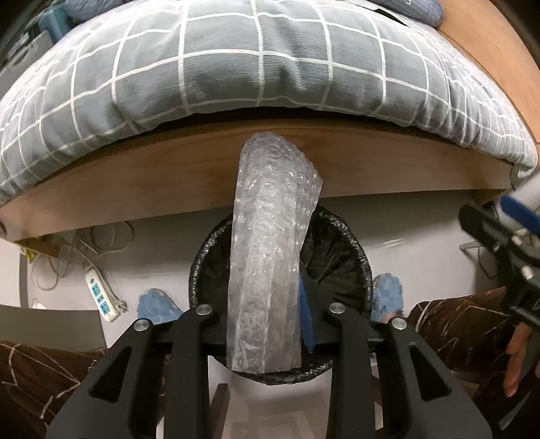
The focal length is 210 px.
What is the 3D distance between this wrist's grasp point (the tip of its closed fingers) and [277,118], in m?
0.131

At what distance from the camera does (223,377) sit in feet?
1.420

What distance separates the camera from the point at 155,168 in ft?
0.622

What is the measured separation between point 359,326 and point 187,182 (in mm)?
226

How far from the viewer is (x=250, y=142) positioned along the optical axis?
12.6 cm

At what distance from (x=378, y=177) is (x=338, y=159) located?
10.5 cm

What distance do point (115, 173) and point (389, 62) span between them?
276mm

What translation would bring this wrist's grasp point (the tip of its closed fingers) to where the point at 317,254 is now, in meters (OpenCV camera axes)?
(0.098, 0.030, 0.269)

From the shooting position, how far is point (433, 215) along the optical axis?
0.619 metres

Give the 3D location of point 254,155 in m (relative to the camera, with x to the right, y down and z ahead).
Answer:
(-0.008, -0.039, 0.118)

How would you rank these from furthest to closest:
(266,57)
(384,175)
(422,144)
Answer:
(384,175) → (422,144) → (266,57)

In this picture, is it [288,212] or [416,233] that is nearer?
[288,212]

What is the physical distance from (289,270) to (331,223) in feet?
0.797

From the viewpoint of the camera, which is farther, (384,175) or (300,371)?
(384,175)

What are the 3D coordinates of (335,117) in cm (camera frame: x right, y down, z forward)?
(6.5, -10.0, 17.3)

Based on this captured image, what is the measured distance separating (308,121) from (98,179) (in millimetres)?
236

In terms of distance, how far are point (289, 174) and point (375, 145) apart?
0.151 meters

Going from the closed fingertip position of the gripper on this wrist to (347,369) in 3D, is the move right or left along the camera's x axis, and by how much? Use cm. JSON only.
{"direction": "right", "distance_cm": 2.3}

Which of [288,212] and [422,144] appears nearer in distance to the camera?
[288,212]

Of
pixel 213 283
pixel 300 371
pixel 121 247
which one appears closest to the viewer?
pixel 300 371

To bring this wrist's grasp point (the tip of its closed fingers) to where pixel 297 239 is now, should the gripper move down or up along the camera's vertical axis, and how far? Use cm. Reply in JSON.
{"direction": "up", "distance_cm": 2.6}

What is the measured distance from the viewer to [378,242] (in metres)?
0.566

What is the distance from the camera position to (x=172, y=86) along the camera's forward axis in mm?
94

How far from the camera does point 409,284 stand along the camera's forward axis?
1.739 feet

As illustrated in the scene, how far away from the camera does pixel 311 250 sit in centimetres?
39.9

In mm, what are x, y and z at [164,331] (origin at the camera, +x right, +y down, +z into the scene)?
(-41, 43, 67)

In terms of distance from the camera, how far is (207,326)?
0.233 feet
